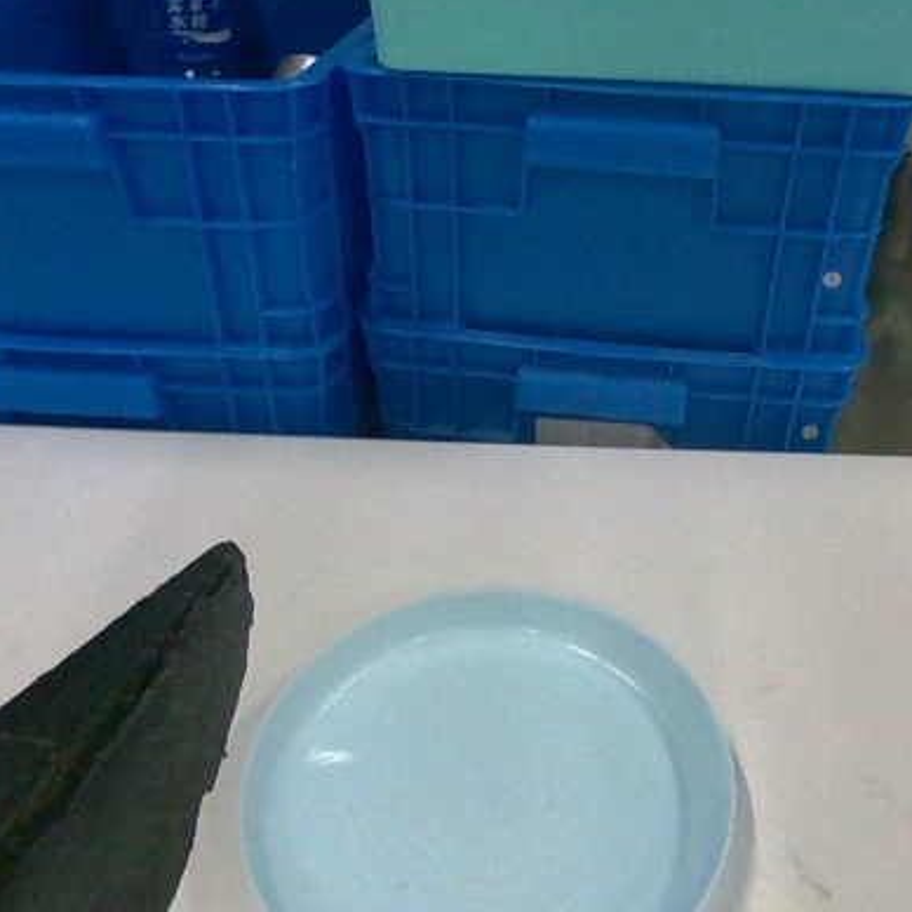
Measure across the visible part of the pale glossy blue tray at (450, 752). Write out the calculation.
Actual span: about 18.7 cm
Endpoints: (252, 752), (729, 752)
Span in pixels = 729 - 252 = 477 px
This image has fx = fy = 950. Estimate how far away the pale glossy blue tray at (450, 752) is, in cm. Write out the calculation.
Depth = focal length * actual span / span in pixels = 950 * 18.7 / 477 = 37.2 cm
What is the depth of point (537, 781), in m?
0.37
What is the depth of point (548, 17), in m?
0.47
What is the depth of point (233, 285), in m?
0.53
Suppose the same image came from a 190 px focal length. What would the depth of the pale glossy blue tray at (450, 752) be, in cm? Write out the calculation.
Depth = focal length * actual span / span in pixels = 190 * 18.7 / 477 = 7.4 cm
